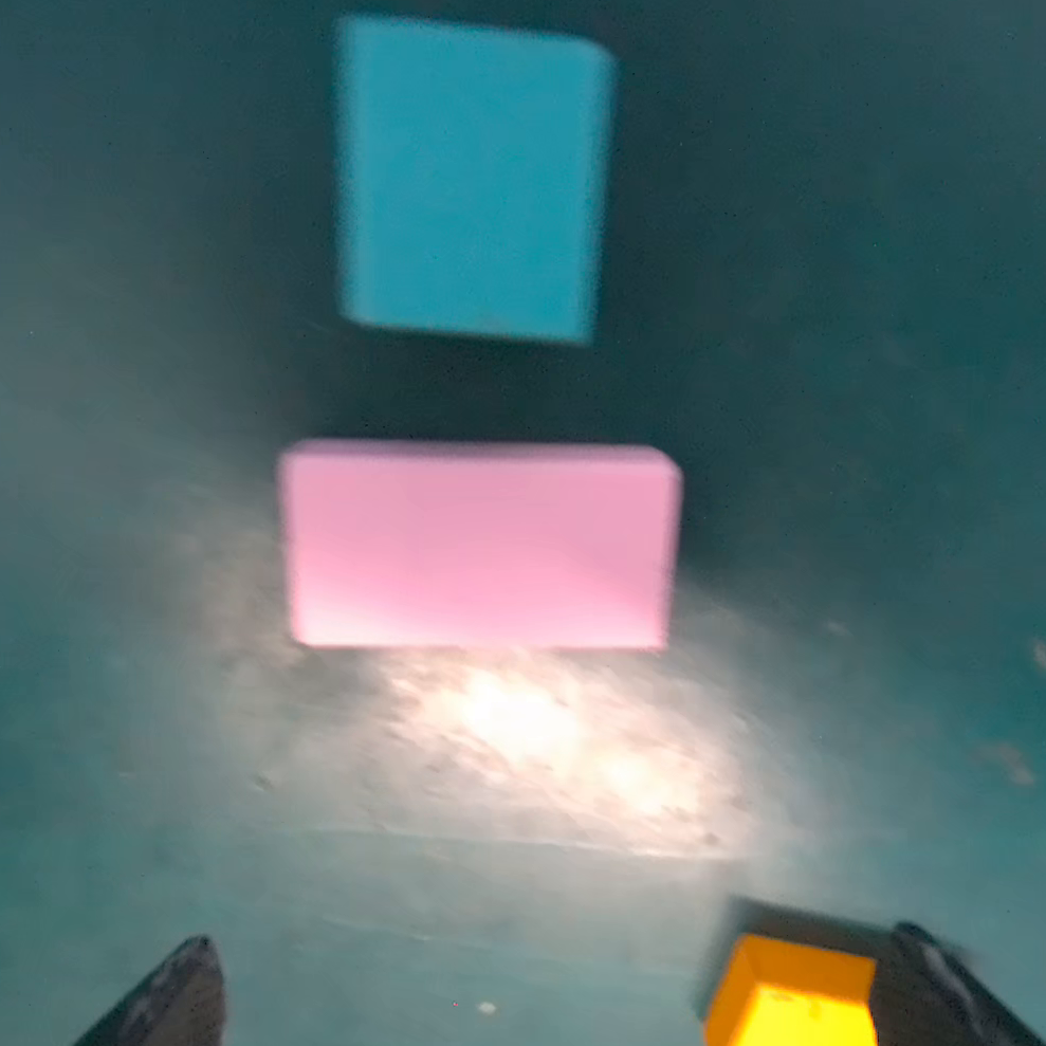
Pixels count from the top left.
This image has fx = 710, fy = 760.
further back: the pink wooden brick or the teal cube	pink wooden brick
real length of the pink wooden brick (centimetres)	6.1
